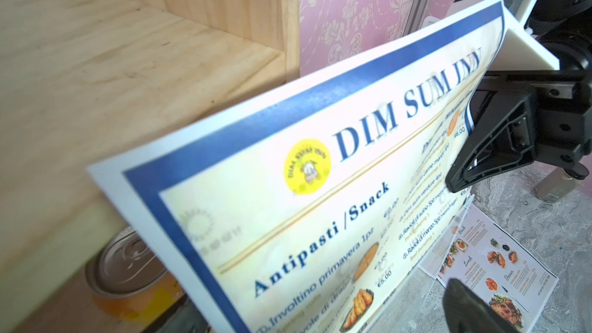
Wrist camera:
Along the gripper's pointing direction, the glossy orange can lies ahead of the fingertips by 0.027 metres.
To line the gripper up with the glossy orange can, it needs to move 0.110 metres left.
